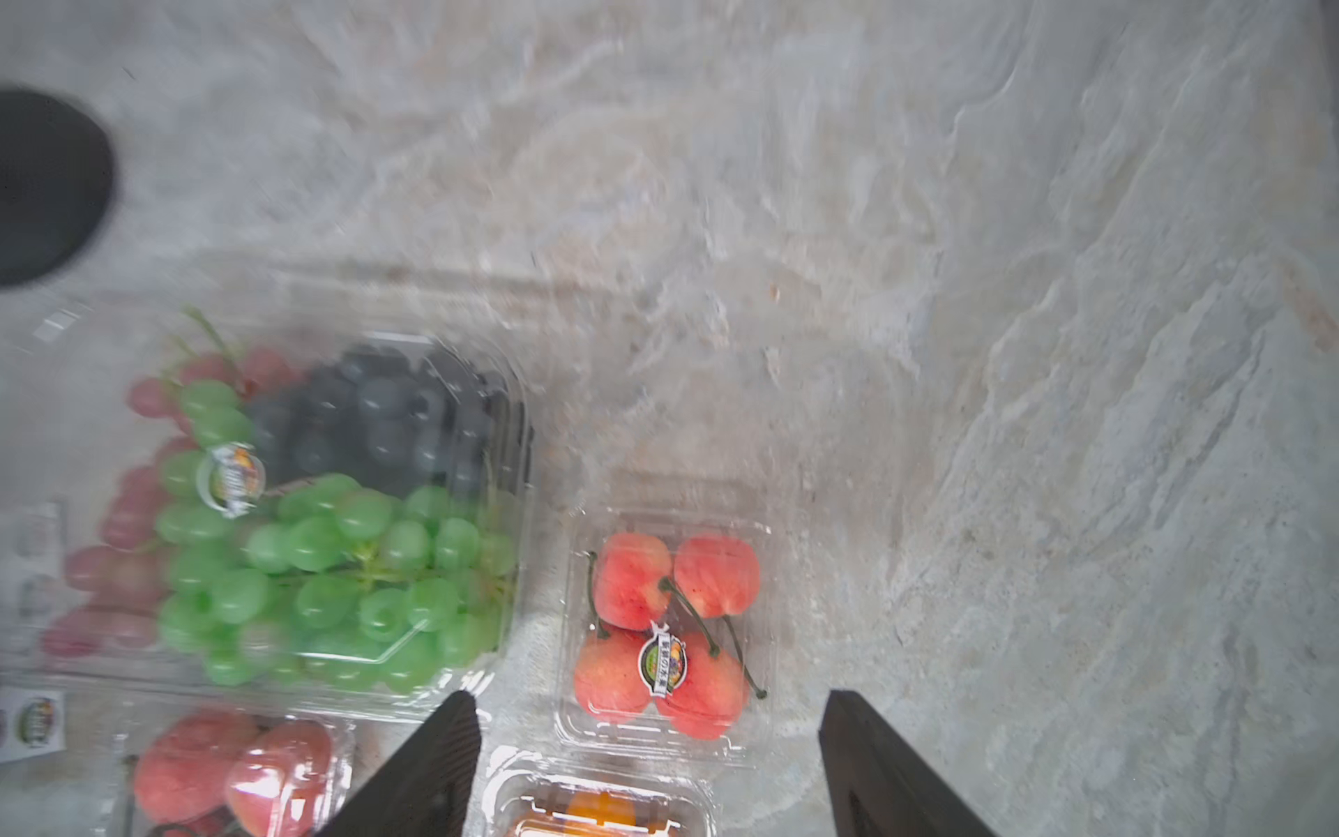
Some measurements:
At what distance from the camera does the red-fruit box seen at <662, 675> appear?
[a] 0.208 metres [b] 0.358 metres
[a]
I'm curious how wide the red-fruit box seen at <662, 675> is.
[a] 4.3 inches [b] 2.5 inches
[a]
